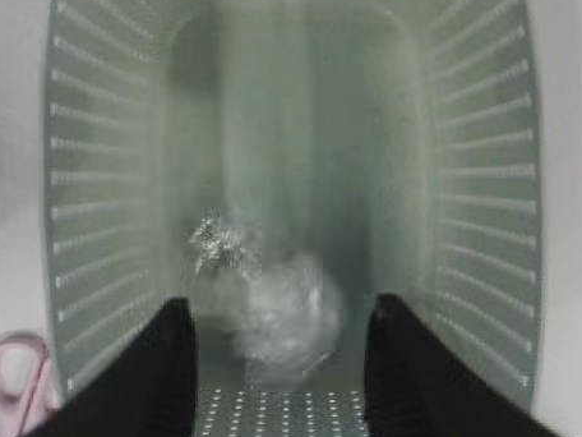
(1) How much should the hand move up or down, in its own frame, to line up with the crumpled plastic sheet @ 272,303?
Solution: down: 95 mm
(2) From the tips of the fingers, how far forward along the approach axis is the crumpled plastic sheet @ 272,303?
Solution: 137 mm
